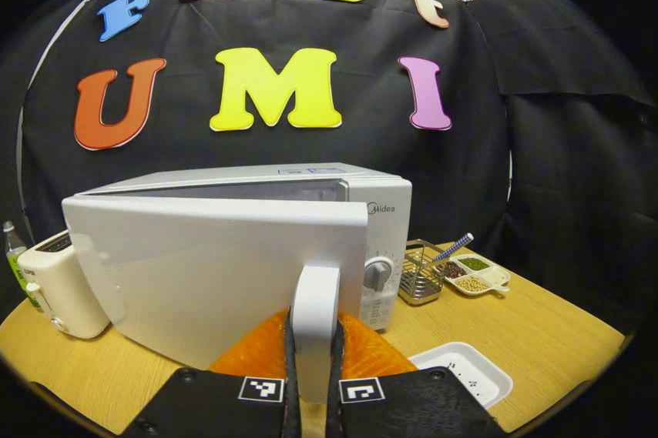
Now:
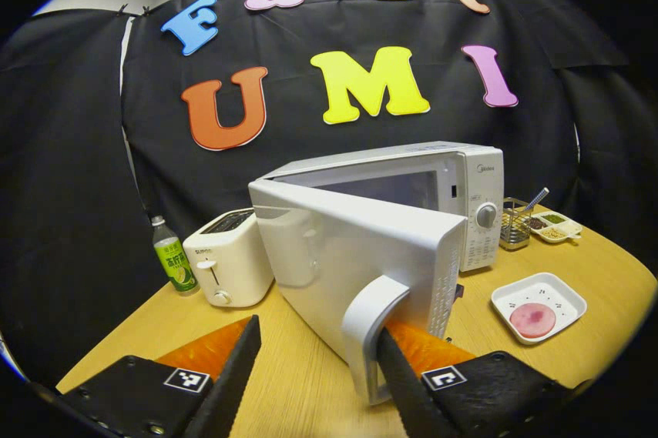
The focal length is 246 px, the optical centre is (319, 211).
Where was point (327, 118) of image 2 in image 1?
[214, 123]
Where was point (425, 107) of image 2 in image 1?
[336, 121]
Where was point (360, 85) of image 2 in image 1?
[264, 88]
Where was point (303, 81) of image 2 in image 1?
[201, 79]
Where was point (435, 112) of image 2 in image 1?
[347, 128]
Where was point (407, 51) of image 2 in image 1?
[331, 56]
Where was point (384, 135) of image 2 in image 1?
[279, 149]
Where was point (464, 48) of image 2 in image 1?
[401, 60]
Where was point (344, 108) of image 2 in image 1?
[237, 113]
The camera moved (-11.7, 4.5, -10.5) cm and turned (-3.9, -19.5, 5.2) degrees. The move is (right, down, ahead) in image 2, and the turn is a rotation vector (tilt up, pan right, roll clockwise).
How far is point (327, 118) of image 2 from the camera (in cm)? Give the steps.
In image 1: (214, 123)
Lens distortion: too large to triangulate
Depth by eye: about 68.0 cm
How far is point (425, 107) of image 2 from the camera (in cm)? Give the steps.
In image 1: (336, 121)
Lens distortion: too large to triangulate
Depth by eye: about 65.6 cm
